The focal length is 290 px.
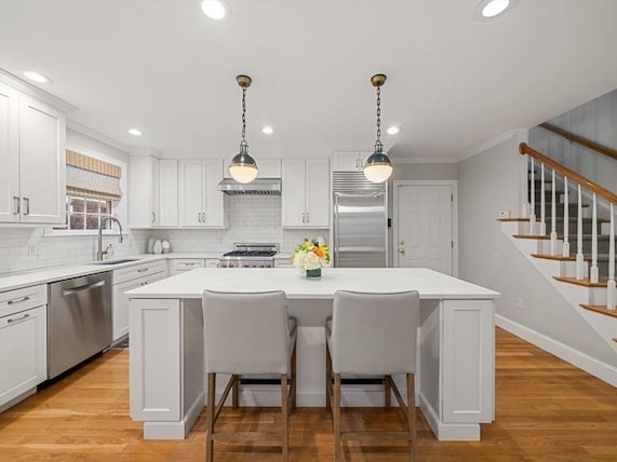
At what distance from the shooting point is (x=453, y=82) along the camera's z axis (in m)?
2.34

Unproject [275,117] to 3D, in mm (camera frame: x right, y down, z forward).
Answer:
(-354, -1203, 3101)

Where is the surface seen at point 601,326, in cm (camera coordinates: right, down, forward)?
(254, 83, 252)

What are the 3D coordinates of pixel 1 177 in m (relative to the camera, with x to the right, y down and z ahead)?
(-2.38, -0.41, 2.29)

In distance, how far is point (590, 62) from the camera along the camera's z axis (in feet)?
6.78

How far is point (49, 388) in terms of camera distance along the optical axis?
2.44m

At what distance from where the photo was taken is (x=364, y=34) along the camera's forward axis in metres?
1.77

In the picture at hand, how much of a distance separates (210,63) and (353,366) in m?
2.21

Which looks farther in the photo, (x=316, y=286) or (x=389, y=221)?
(x=389, y=221)

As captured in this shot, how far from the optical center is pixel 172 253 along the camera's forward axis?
15.4ft

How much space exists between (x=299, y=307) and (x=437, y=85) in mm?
2086

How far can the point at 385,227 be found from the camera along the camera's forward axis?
4.09 meters

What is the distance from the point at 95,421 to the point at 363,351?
6.29 ft

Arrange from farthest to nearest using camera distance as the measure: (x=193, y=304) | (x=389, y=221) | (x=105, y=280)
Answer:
(x=389, y=221), (x=105, y=280), (x=193, y=304)

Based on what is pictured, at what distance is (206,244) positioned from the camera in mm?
4871

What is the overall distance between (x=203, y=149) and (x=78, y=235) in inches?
75.6

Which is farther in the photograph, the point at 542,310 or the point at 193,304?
the point at 542,310

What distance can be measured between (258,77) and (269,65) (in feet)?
0.64

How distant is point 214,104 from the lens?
2784 mm

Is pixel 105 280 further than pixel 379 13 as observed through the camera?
Yes

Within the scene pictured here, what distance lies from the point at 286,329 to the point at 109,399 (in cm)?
174

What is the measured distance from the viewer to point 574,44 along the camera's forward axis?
1.87 meters

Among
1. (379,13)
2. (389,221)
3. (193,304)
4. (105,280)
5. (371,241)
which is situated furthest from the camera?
(389,221)
